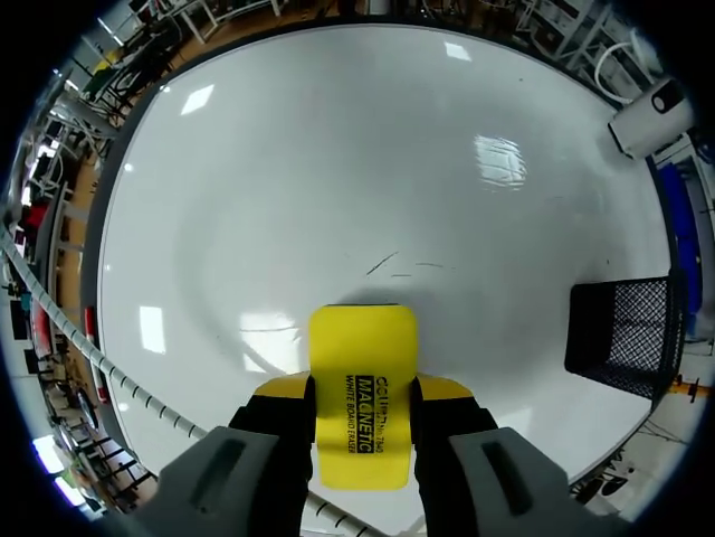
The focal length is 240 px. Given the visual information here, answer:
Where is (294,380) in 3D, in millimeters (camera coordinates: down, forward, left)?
(45, 88, 29)

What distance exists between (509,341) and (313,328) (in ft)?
0.413

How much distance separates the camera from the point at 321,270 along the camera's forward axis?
0.141 meters

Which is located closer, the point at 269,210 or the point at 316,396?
the point at 316,396

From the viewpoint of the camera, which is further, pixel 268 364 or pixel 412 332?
pixel 268 364

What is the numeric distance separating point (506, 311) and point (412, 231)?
0.082 m

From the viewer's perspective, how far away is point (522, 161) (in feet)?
0.473

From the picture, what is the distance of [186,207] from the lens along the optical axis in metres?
0.151

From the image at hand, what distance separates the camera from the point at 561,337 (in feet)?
0.422

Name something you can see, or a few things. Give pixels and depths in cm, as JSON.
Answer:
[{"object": "eraser", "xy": [362, 392], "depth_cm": 9.3}]

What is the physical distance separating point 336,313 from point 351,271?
1.74 inches

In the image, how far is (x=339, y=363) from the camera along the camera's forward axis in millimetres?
96

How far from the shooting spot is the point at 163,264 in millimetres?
147

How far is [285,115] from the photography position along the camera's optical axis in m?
0.155

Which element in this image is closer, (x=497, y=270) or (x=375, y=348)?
(x=375, y=348)

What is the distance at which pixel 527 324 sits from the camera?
132 mm

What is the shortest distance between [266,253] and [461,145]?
0.523 ft

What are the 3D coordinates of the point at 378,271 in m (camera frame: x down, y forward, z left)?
(-0.002, 0.140, -0.009)
